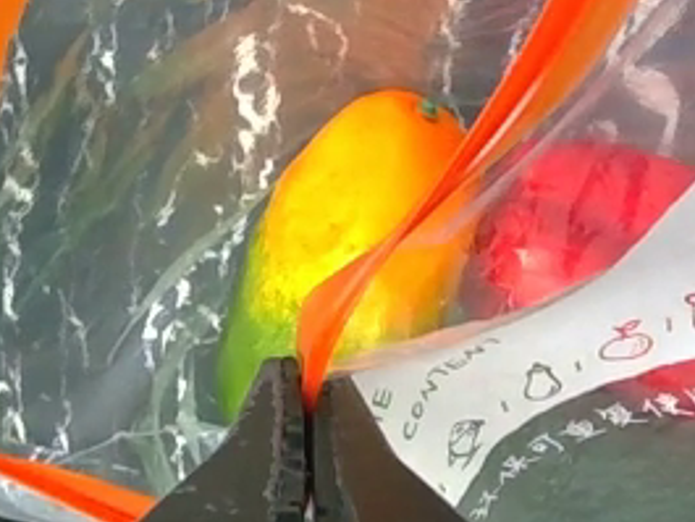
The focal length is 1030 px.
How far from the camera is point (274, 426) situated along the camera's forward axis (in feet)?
0.383

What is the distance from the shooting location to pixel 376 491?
0.096 meters

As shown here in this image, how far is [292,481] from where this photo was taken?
109 millimetres

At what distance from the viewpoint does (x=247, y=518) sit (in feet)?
0.295

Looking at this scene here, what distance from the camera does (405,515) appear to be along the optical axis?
0.299 ft

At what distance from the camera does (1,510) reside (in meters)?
0.539

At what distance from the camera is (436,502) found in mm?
95
